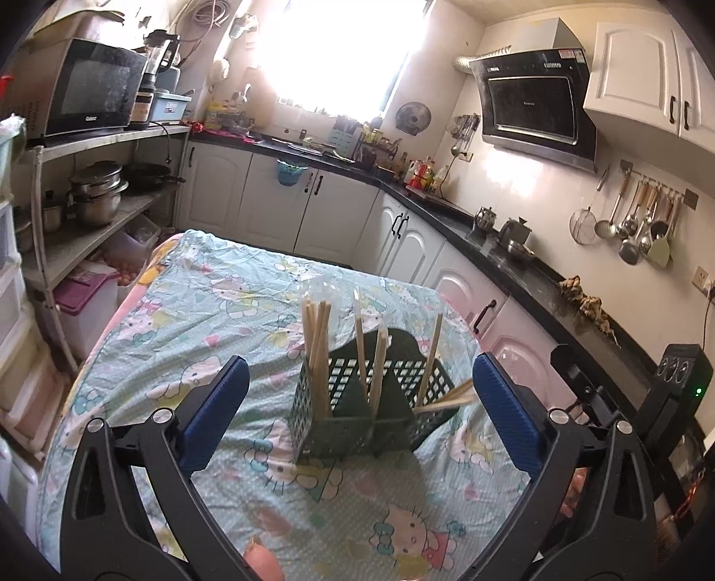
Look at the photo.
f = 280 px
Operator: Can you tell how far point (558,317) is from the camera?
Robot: about 54.9 cm
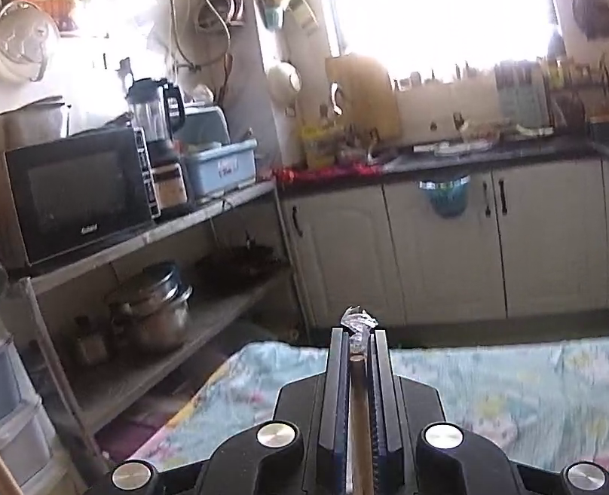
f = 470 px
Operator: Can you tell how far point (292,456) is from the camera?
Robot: about 7.6 cm
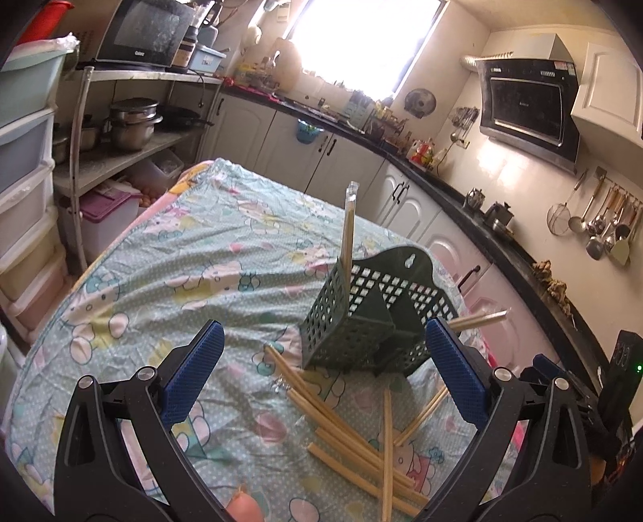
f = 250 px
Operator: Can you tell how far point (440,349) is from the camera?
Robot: about 9.4 cm
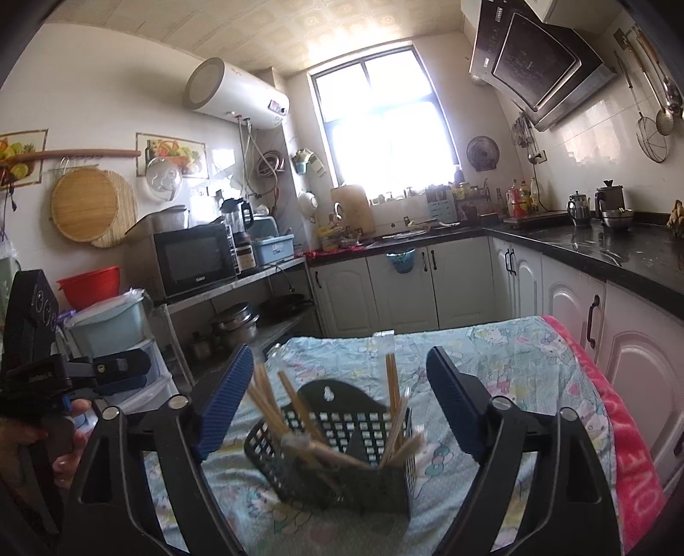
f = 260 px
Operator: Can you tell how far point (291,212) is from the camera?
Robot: about 207.1 cm
